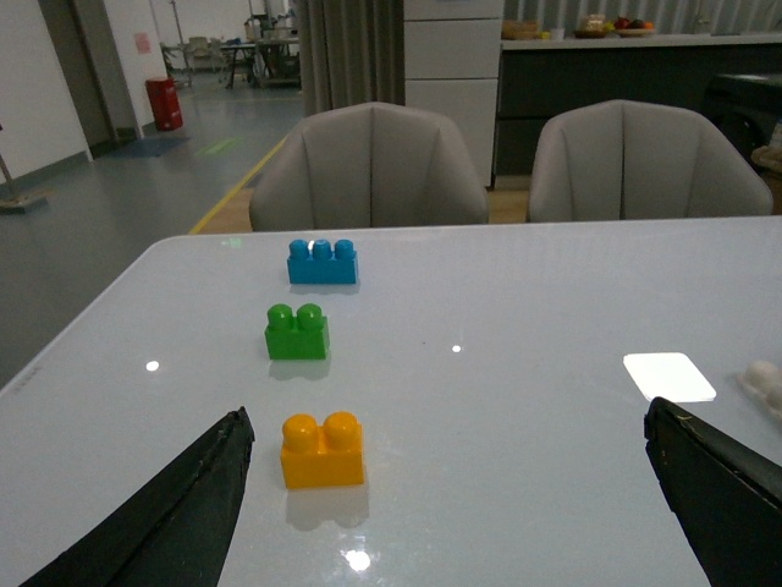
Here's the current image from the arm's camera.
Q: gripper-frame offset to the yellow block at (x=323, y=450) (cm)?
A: 6.0 centimeters left, 21.7 centimeters down, 18.9 centimeters forward
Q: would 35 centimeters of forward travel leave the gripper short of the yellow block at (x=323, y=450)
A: no
